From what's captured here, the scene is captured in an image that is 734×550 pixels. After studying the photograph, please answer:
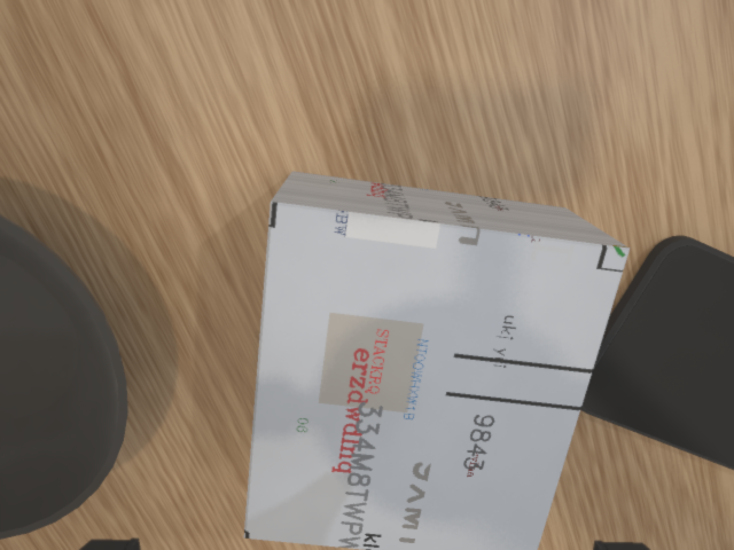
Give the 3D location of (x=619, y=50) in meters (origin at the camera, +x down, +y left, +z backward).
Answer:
(-0.073, -0.082, -0.181)

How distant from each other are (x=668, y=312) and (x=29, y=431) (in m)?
0.25

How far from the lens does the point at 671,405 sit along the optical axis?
0.22 meters

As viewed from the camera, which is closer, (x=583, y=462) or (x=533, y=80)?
(x=533, y=80)

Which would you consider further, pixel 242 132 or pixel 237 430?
pixel 237 430

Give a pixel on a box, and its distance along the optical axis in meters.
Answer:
(420, 364), 0.161 meters

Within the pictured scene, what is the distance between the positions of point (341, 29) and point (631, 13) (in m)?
0.09

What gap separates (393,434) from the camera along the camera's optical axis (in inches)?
6.64

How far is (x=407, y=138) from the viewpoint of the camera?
0.622ft

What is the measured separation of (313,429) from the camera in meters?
0.17

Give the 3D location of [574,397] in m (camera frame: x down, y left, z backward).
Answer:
(0.036, -0.061, -0.165)

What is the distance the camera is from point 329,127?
0.19m

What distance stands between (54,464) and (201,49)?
0.16 metres

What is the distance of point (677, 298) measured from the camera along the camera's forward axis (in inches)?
7.95

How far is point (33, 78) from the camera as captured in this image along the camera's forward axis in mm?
182

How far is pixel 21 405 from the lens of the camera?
21.8cm

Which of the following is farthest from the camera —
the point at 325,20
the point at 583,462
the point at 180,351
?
the point at 583,462

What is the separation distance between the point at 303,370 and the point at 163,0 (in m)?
0.12
